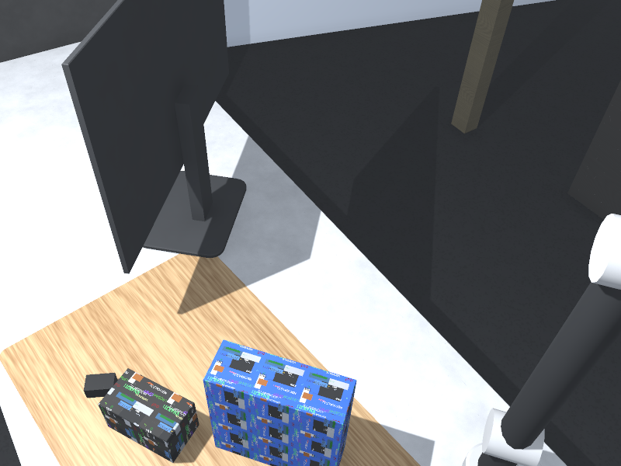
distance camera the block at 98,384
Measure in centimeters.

90.3

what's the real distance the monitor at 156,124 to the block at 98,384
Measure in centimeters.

40.4

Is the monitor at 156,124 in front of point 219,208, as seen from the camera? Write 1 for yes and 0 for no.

1

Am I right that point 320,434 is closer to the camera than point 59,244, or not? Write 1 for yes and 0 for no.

1

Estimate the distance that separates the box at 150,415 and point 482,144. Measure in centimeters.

200.4

